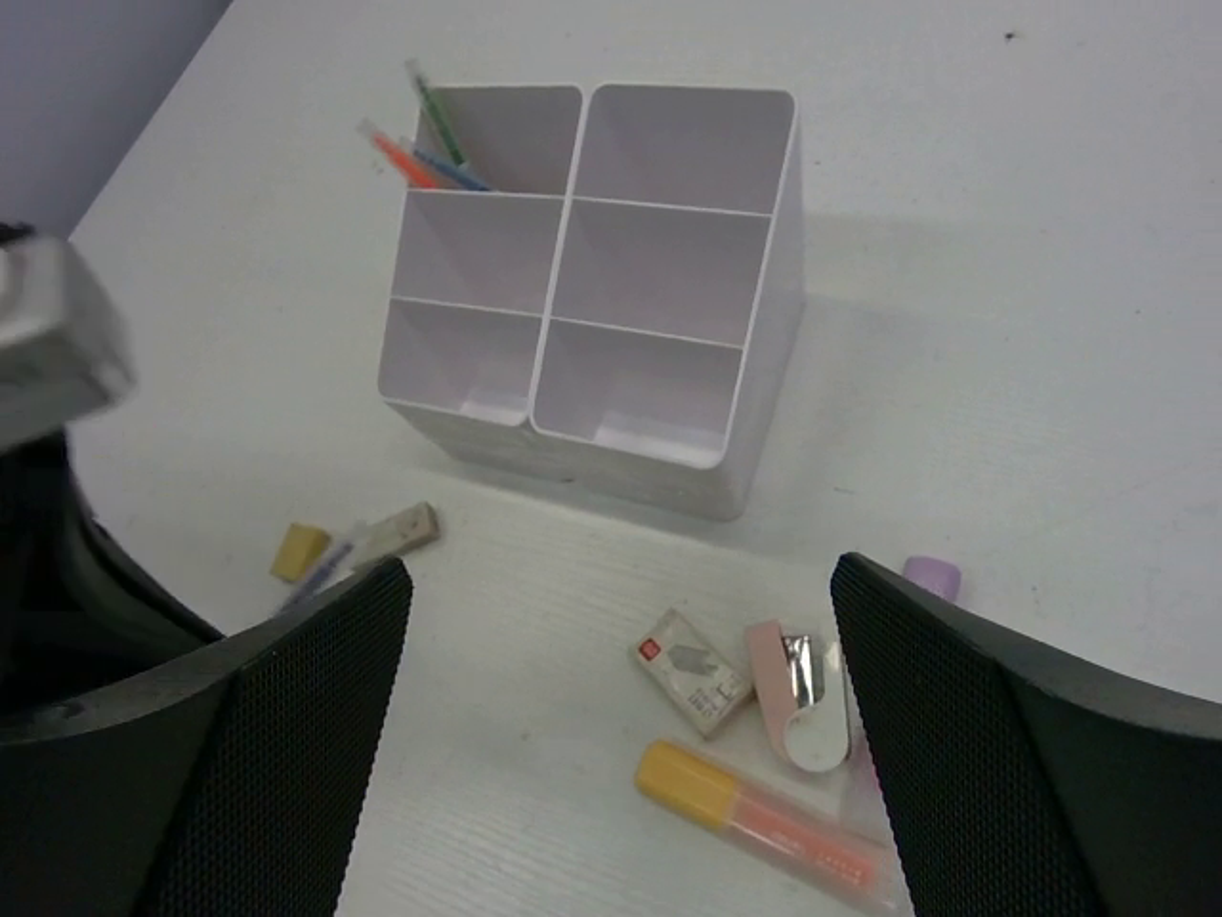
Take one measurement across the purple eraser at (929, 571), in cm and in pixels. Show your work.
Real size ≈ 2.3 cm
Endpoints: (908, 561), (959, 587)
Size in pixels = √((959 - 908)² + (587 - 561)²) = 57 px
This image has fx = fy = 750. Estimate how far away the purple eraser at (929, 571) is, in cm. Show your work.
Depth = focal length · real size / size in pixels = 750 · 2.3 / 57 = 30.3 cm
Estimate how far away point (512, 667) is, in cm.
37.6
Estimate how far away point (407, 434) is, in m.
0.457
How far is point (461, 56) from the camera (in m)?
0.604
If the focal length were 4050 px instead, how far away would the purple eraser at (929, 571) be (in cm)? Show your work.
Depth = focal length · real size / size in pixels = 4050 · 2.3 / 57 = 163.4 cm
